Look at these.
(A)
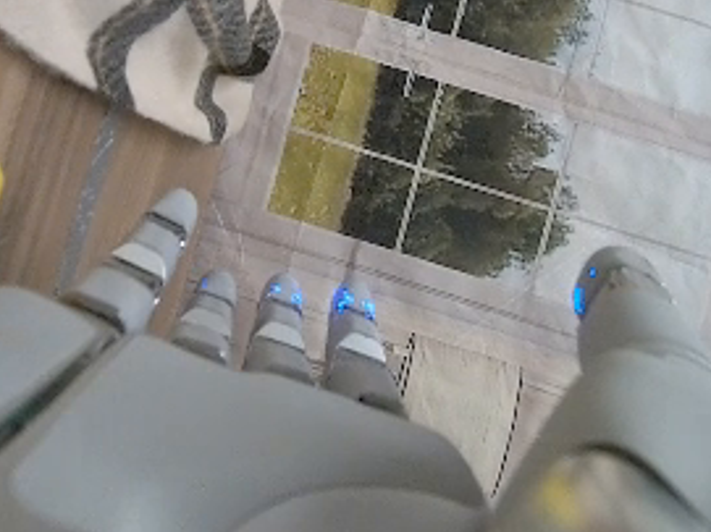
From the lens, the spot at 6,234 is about 8.0 inches away.
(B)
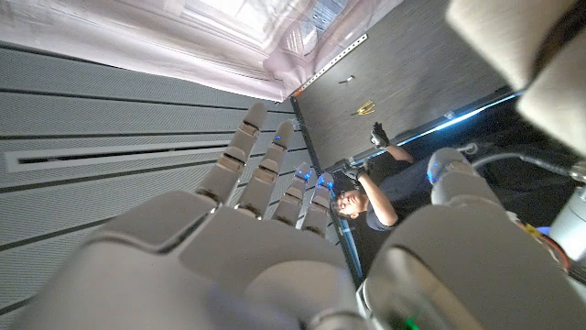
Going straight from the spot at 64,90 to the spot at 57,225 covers 22.0 inches.
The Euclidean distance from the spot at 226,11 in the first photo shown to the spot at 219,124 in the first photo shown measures 3.9 inches.
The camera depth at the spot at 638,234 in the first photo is 21.4 inches.
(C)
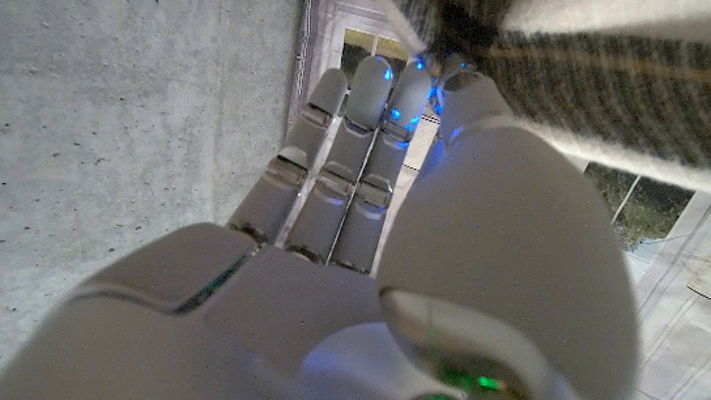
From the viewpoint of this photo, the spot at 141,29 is 20.0 inches away.
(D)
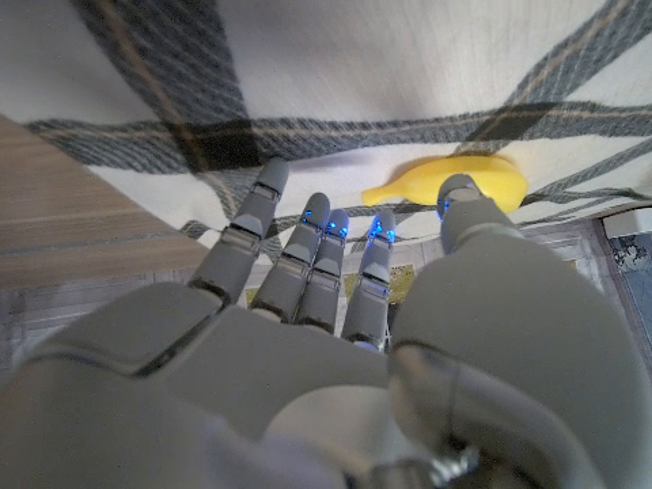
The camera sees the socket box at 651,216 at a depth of 22.4 inches.
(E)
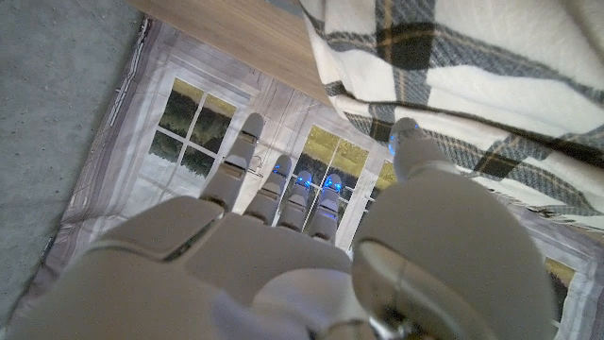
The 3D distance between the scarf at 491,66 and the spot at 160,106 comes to 24.6 inches.
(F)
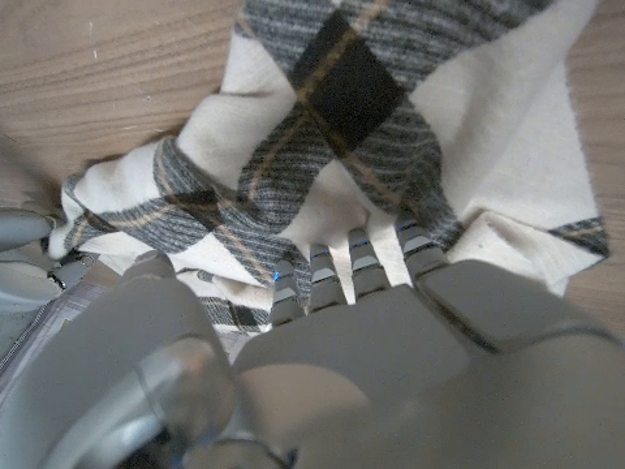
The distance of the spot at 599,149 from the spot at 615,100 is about 0.6 inches.
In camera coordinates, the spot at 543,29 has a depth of 3.5 inches.
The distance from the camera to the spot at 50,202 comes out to 14.6 inches.
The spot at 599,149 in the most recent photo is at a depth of 4.3 inches.
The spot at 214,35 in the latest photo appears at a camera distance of 5.3 inches.
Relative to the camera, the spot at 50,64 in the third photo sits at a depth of 17.3 inches.
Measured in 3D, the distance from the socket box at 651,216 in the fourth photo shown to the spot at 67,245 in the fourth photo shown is 37.6 inches.
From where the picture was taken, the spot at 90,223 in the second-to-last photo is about 21.0 inches away.
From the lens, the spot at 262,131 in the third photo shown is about 32.3 inches away.
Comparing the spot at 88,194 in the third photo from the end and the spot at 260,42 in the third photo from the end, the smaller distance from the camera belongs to the spot at 260,42 in the third photo from the end.
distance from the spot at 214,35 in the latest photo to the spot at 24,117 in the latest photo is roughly 9.1 inches
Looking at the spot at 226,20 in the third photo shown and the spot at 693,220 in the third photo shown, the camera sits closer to the spot at 693,220 in the third photo shown.
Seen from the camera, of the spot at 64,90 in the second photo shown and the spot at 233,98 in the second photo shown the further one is the spot at 233,98 in the second photo shown.
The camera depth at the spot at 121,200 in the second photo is 38.5 inches.
